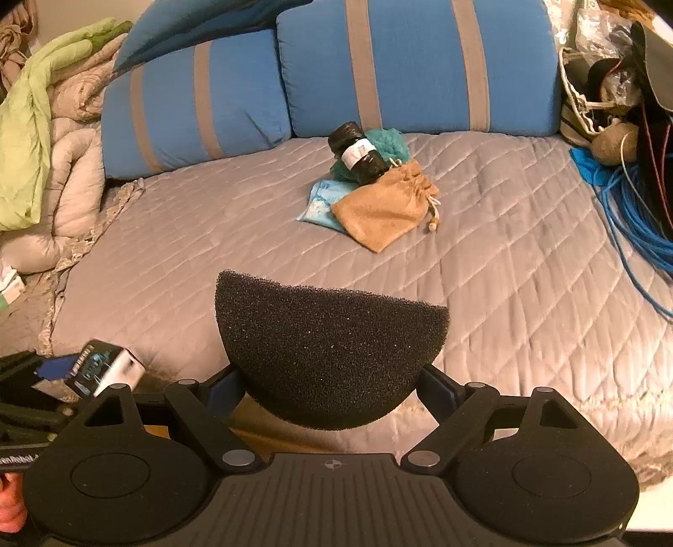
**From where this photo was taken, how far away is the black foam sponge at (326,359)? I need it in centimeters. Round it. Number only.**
13

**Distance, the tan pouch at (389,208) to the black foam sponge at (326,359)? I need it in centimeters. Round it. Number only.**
28

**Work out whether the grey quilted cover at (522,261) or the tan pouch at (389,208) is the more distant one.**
tan pouch

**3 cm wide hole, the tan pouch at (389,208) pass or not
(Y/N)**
N

